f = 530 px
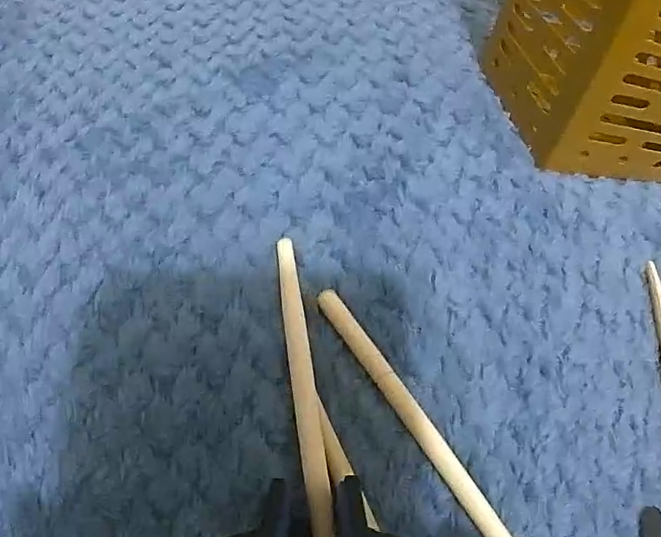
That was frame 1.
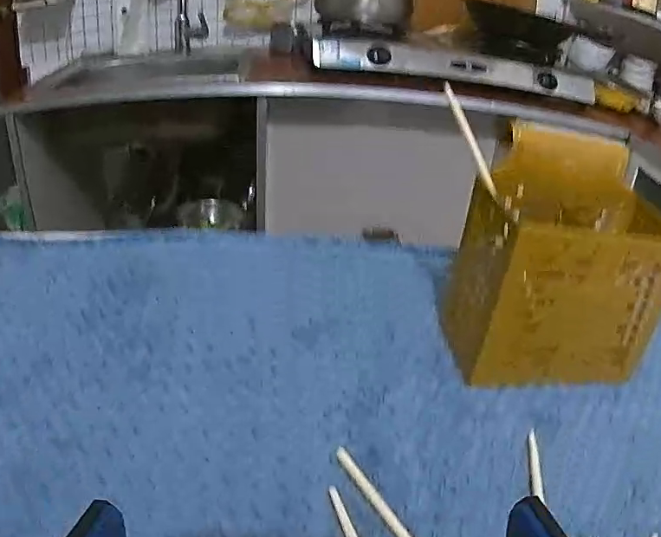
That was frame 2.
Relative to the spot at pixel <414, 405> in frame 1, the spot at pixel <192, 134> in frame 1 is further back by 0.05 m.
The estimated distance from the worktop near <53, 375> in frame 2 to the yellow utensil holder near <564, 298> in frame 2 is 0.35 m.
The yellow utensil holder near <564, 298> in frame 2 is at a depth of 0.33 m.
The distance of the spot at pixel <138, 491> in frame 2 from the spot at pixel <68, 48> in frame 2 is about 1.64 m.
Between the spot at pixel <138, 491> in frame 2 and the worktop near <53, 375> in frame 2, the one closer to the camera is the spot at pixel <138, 491> in frame 2.
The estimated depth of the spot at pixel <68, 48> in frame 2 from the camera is 1.47 m.
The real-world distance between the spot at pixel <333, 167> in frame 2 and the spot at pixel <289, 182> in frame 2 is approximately 0.11 m.
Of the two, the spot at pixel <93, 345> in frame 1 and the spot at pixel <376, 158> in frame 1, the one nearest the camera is the spot at pixel <93, 345> in frame 1.
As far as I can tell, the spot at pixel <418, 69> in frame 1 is 0.23 m from the camera.
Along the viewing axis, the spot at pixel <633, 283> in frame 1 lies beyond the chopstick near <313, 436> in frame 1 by 0.05 m.
